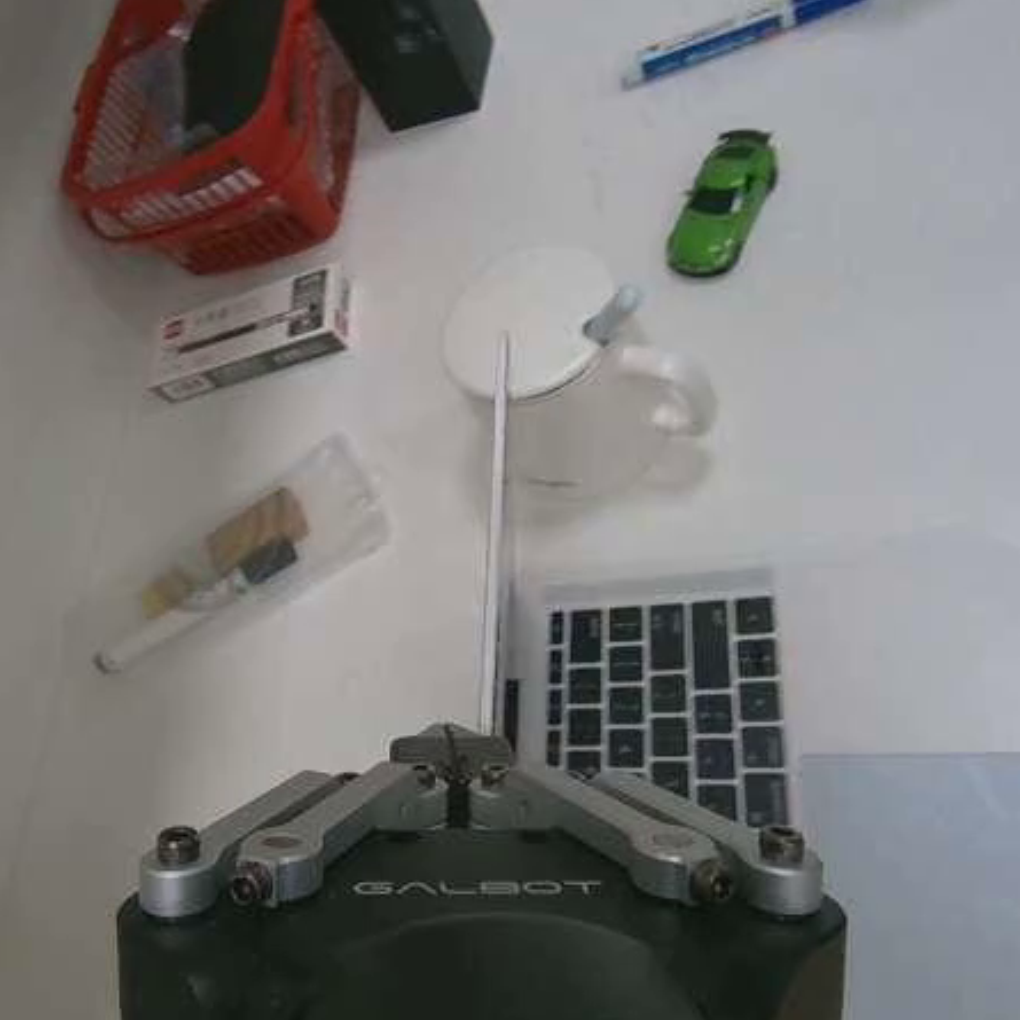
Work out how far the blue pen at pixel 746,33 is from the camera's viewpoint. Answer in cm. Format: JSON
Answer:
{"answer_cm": 52.2}
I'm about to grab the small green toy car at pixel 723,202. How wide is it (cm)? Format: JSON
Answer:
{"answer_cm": 3.7}
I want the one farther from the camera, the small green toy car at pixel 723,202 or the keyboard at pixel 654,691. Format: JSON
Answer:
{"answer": "small green toy car"}
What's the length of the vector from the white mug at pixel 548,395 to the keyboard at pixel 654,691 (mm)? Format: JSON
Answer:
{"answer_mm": 136}
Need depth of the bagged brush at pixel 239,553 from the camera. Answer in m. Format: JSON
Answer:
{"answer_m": 0.528}
